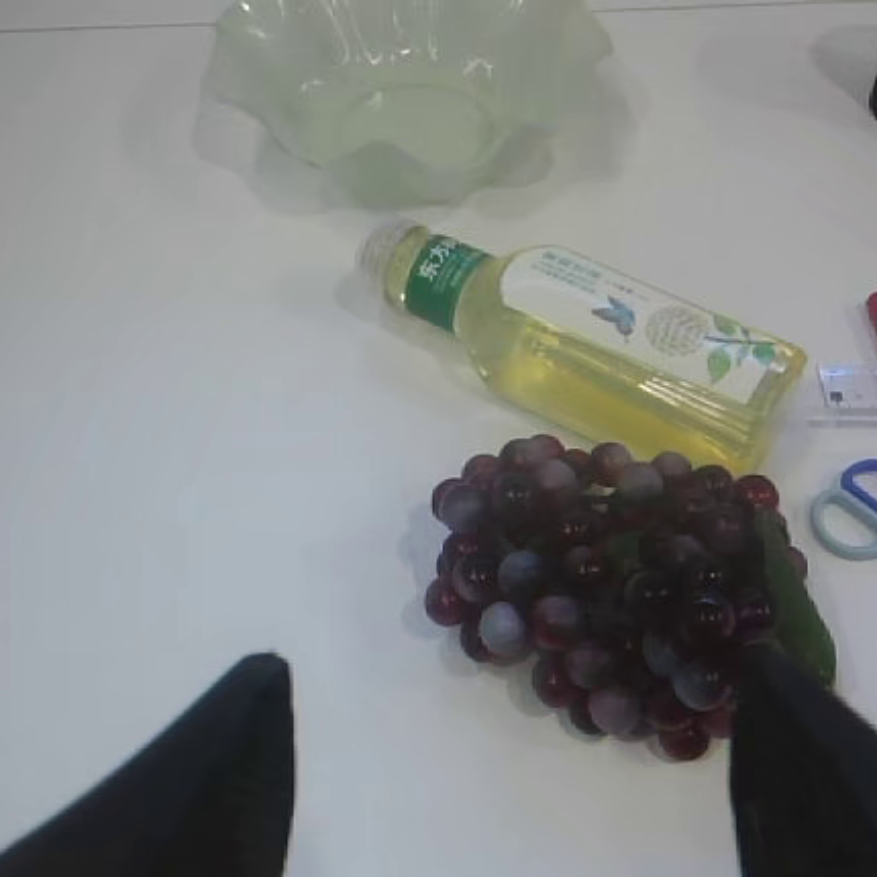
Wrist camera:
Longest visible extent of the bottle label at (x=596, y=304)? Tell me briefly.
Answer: It's 11.9 cm long.
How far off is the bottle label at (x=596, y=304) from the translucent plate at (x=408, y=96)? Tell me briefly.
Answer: Straight line: 26.6 cm.
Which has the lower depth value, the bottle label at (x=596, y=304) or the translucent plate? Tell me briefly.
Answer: the bottle label
